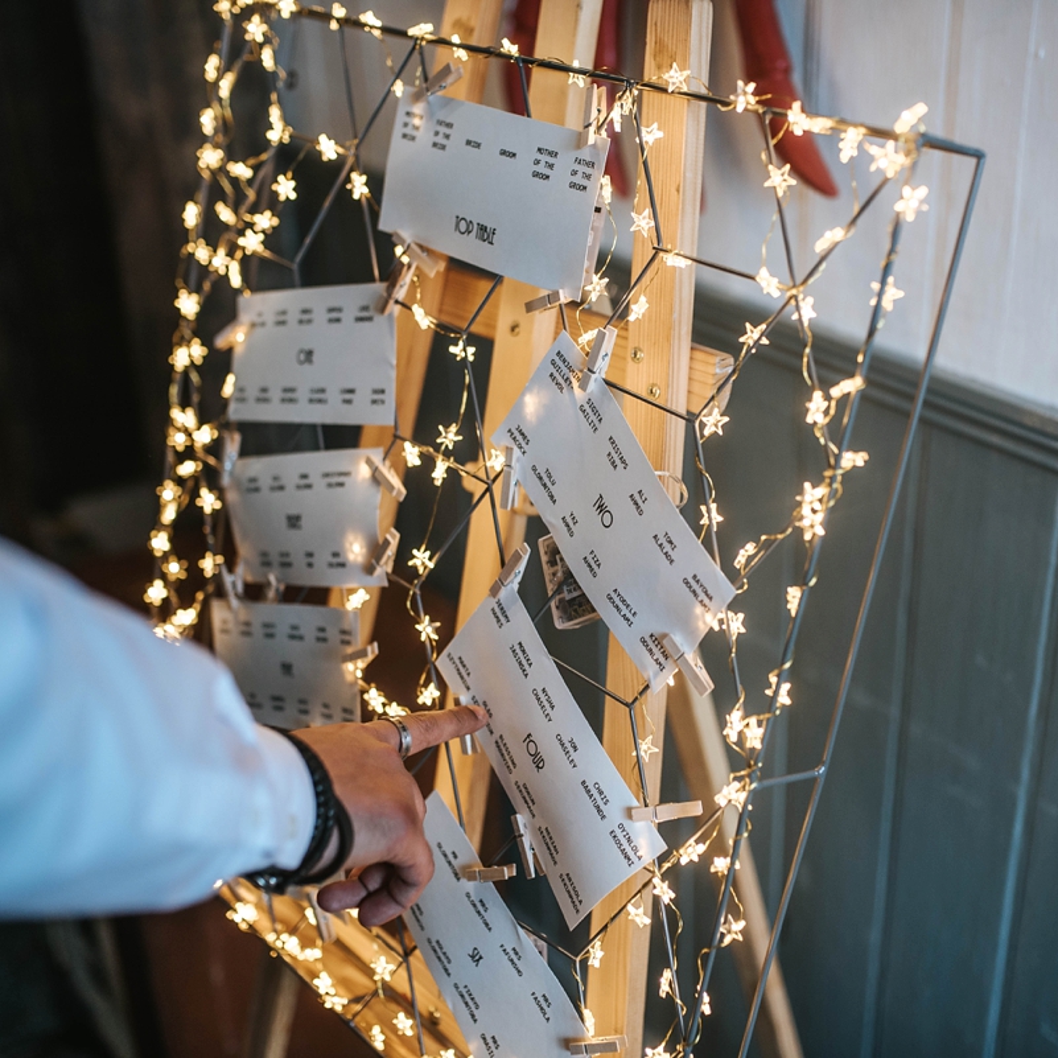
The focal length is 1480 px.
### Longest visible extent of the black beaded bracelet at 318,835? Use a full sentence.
The length of the black beaded bracelet at 318,835 is about 3 inches.

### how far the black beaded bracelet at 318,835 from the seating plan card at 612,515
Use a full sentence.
Going straight from the black beaded bracelet at 318,835 to the seating plan card at 612,515 covers 9 inches.

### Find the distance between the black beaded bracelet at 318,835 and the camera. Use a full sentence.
From the lens, the black beaded bracelet at 318,835 is about 32 inches away.

